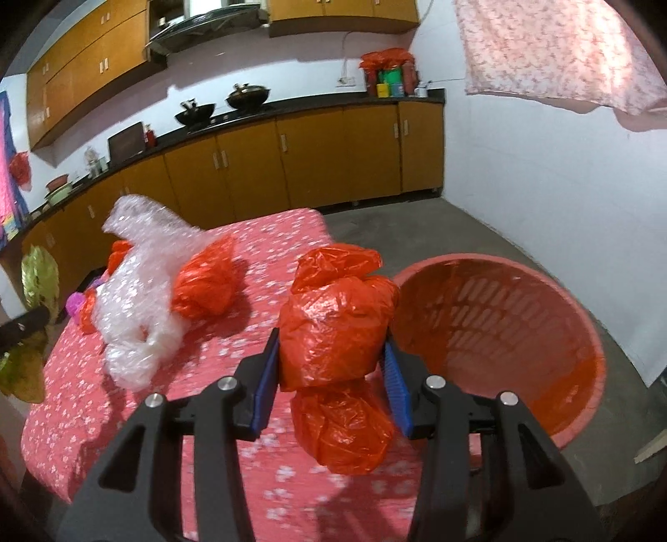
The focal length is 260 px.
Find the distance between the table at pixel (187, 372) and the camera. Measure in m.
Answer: Somewhere near 0.213 m.
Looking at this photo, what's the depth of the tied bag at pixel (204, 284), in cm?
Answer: Close to 23.4 cm.
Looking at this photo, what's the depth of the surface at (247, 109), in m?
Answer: It's 1.443 m away.
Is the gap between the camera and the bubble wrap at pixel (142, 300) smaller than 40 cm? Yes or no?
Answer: yes
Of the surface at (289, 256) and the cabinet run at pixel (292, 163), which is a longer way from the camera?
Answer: The more distant is the cabinet run at pixel (292, 163).
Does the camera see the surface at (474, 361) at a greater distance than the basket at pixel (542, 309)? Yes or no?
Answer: yes
